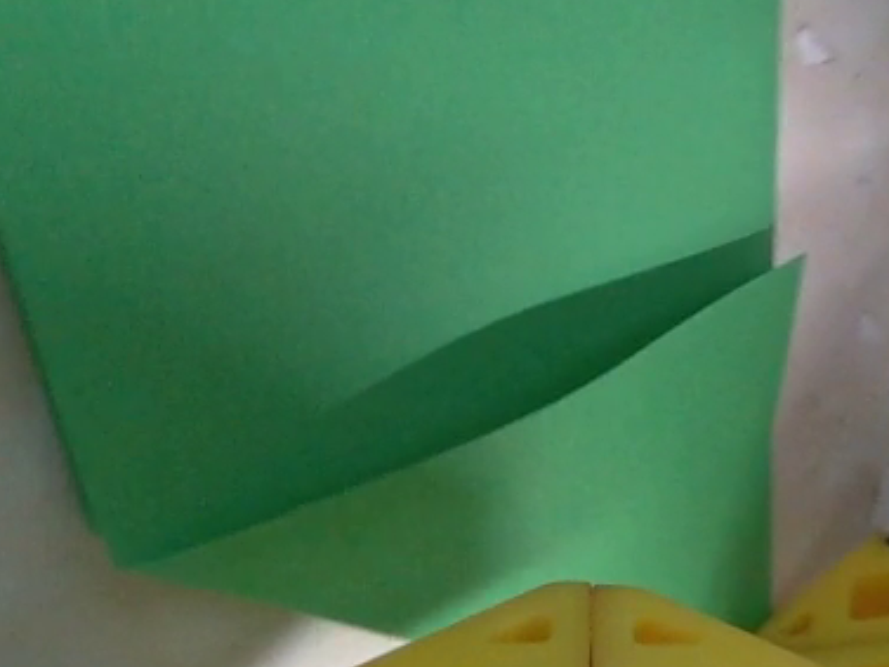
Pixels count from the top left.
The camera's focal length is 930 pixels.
Is the green paper near (387,76) leftward or rightward of the gripper?
(A) left (B) right
A

What's the approach distance from the fingertips to the green paper near (387,76)?
(A) 1.1 cm (B) 2.2 cm
B

Tell me whether the green paper near (387,76) is above or below the gripper axis in the wrist view, and how far.
(A) up by 5.1 cm (B) down by 5.1 cm
A

